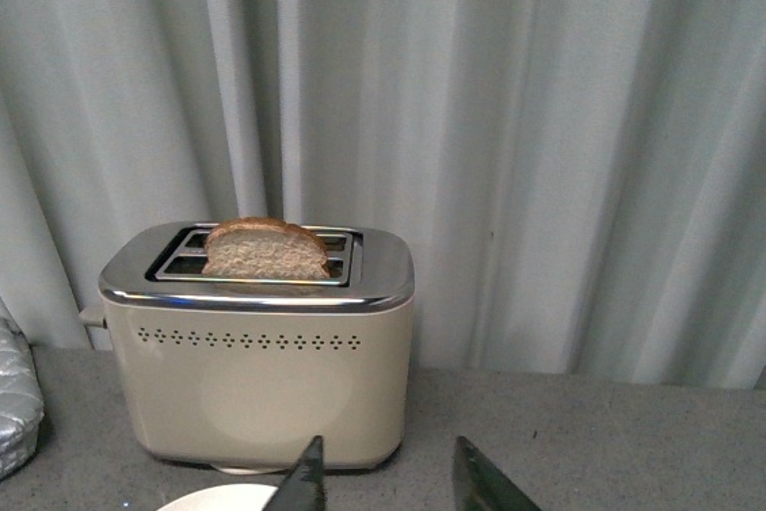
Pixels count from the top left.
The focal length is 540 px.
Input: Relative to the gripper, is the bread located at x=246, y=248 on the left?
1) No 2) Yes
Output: 2)
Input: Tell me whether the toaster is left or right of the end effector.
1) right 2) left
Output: 2)
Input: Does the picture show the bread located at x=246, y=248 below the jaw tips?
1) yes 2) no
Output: 2)
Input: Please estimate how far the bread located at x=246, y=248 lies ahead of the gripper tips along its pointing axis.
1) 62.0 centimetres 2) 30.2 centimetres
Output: 2)
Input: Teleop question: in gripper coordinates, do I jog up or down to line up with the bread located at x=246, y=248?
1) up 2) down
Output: 2)
